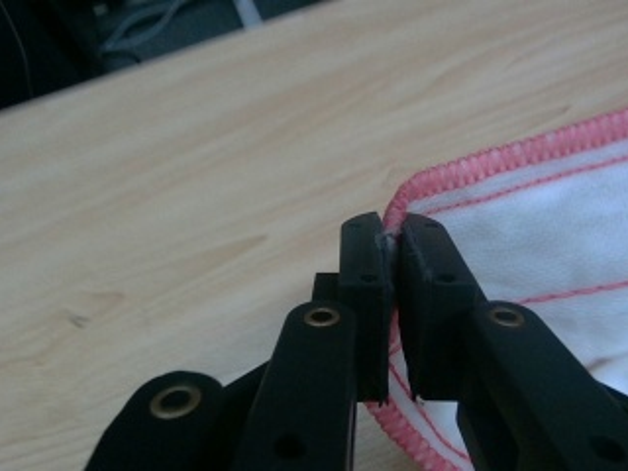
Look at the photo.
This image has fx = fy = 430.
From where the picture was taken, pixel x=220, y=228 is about 0.220 m away.
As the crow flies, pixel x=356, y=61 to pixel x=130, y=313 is 0.203 m.
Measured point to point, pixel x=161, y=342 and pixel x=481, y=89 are 0.217 m apart.
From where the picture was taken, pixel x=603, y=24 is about 0.254 m away.
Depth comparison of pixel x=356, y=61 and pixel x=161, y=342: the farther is pixel x=356, y=61.
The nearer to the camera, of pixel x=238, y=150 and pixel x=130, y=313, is pixel x=130, y=313.
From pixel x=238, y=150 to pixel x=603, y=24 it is 0.242 m.
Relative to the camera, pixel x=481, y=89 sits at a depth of 0.242 m.
